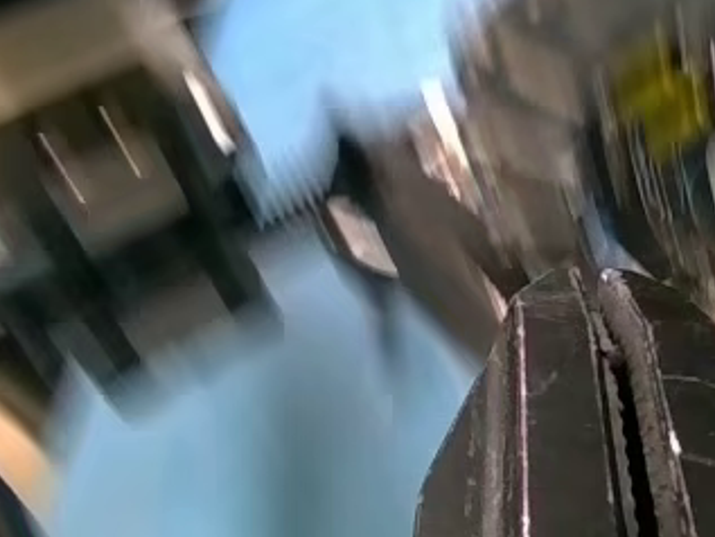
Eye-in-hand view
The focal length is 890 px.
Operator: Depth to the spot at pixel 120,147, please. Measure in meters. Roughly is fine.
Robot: around 0.15 meters
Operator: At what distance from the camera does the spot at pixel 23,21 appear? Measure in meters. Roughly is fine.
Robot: around 0.13 meters
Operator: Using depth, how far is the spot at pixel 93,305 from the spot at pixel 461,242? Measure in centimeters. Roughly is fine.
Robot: around 6 centimeters
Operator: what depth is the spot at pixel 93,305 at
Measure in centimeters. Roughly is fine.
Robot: around 16 centimeters
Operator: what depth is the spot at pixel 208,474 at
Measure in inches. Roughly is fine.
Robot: around 10 inches
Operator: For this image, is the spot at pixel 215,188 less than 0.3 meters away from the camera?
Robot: yep
